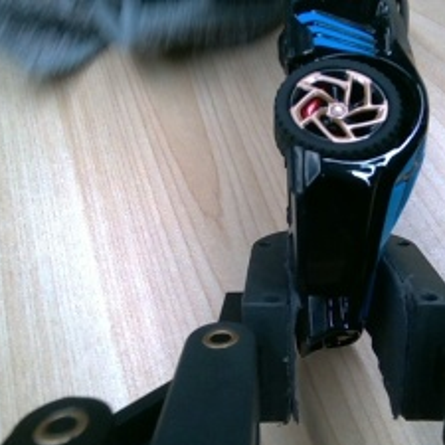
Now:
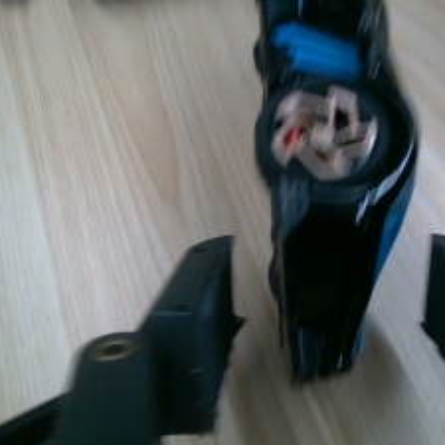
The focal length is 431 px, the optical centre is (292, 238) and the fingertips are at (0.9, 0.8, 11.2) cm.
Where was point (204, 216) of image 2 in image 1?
[247, 234]
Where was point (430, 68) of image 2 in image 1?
out of view
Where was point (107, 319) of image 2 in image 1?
[156, 340]
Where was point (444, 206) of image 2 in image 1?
out of view
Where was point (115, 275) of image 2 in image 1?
[162, 296]
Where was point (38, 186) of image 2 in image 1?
[85, 208]
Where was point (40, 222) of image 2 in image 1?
[89, 244]
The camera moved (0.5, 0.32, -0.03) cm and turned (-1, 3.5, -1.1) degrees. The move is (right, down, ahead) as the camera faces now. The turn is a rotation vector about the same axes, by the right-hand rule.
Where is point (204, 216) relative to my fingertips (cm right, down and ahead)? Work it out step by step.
In image 1: (247, 234)
Lens distortion: small
With the camera's turn undone = (247, 234) rotated by (1, -3.5, 1.1) degrees = (220, 225)
Parallax in x = 220 − 204 = 16 px
Pixels from centre = 220 − 292 = -72 px
Depth = (focal length × move right − pixels from centre × move ahead) / parallax = (431 × 0.5 − (-72) × (-0.03)) / 16 = (215.5 − 2.16) / 16 = 213.34 / 16 = 13.3 cm
Right of the camera = (x − centre x) × depth / focal length = (204 − 292) × 13.3 / 431 = -2.7 cm
Down from the camera = (y − centre y) × depth / focal length = (216 − 238) × 13.3 / 431 = -0.7 cm
Offset = (right, down, depth) − fingertips = (-2.7, -0.7, 13.3) − (0.9, 0.8, 11.2) = (-3.6, -1.5, 2.1) cm
If I closed now, would that point be between the fingertips? no
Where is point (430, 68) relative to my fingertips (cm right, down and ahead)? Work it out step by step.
In image 1: out of view, so can't triangulate
Estimated depth ≈ 17.1 cm
Right of the camera = (x − centre x) × depth / focal length = (430 − 292) × 17.1 / 431 = 5.5 cm
Down from the camera = (y − centre y) × depth / focal length = (68 − 238) × 17.1 / 431 = -6.7 cm
Offset = (right, down, depth) − fingertips = (5.5, -6.7, 17.1) − (0.9, 0.8, 11.2) = (4.6, -7.5, 5.9) cm
If I closed now, would that point be between the fingertips? no
